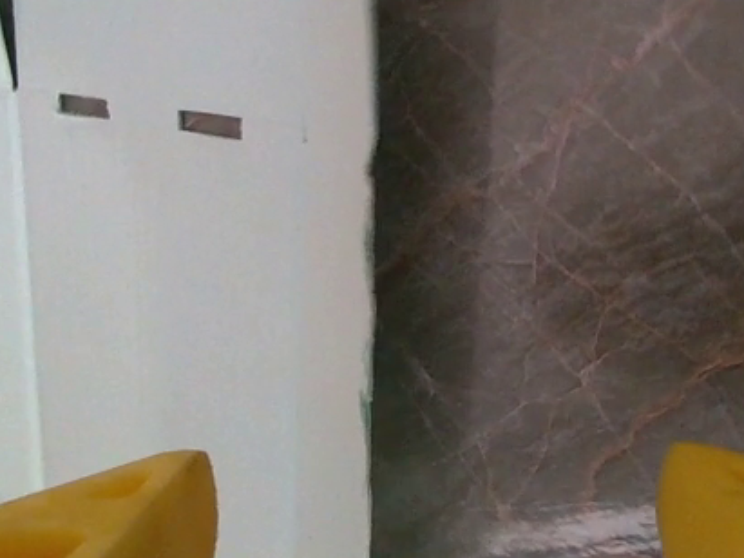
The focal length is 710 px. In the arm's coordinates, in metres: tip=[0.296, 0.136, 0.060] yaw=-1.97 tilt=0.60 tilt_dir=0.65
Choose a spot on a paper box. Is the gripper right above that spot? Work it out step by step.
Paper box: at (152, 238)
Spot straight below the gripper: (554, 369)
Gap right in the picture ≈ -0.106 m
Gap up in the picture ≈ 0.014 m
Picture right, in the arm's axes = (cos(yaw), sin(yaw)) = (cos(-1.97), sin(-1.97)) = (-0.389, -0.921)
Picture up, in the arm's axes = (-sin(yaw), cos(yaw)) = (0.921, -0.389)
Move = gap right × picture right + gap up × picture up = -0.106 × (-0.389, -0.921) + 0.014 × (0.921, -0.389) = (0.054, 0.092) m
Target = tip + move = (0.296, 0.136) + (0.054, 0.092) = (0.350, 0.228) m
Distance to move = √(0.054² + 0.092²) = 0.107 m
Lined up (within 0.02 m)? 0.107 ≥ 0.02, so no
